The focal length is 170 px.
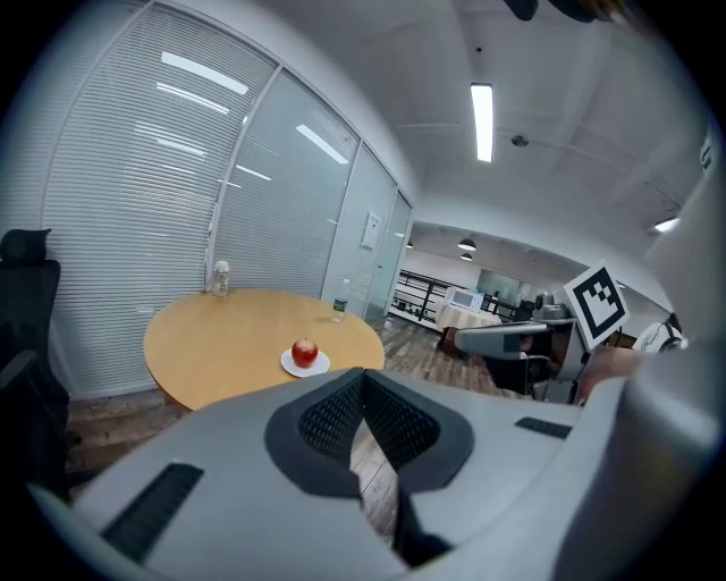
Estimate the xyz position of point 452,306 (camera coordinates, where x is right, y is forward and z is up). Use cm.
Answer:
(123.2, 223.3, -25.2)

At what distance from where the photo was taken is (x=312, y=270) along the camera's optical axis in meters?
1.58

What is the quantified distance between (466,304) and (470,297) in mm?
110

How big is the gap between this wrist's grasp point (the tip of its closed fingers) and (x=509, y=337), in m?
0.14

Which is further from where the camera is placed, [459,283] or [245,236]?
[459,283]

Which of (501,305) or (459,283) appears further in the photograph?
(459,283)

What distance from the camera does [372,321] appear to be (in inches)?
122.12

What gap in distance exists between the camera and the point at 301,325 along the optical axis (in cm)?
73.2

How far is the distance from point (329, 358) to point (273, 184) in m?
1.18

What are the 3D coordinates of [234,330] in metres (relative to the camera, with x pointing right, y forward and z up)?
(-0.475, 0.531, -0.154)

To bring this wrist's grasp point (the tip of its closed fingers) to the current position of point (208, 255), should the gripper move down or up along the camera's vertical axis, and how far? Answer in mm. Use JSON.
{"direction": "up", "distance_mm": 250}

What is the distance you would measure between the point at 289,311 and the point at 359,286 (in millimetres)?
1593

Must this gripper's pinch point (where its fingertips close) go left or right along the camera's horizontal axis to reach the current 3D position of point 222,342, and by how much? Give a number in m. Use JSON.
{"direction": "left", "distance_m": 0.463}

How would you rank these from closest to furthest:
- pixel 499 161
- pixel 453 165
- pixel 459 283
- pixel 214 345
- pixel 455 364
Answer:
pixel 214 345 < pixel 455 364 < pixel 499 161 < pixel 453 165 < pixel 459 283

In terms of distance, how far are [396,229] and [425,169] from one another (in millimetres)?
1808

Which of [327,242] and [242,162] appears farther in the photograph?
[327,242]

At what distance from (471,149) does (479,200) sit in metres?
0.99

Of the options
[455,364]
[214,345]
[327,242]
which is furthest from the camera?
[455,364]

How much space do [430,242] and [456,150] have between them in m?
2.76

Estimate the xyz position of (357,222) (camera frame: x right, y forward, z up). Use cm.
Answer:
(-7.1, 194.2, 78.0)

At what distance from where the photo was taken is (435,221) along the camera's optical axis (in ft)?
10.47

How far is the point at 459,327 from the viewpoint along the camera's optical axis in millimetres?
2071

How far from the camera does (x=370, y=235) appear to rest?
7.384ft

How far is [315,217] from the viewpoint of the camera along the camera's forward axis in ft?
4.63

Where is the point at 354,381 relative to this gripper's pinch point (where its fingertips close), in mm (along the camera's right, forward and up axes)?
(-14, -16, -2)

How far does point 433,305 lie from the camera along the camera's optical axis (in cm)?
352.4

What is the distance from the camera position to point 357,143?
1.50 m
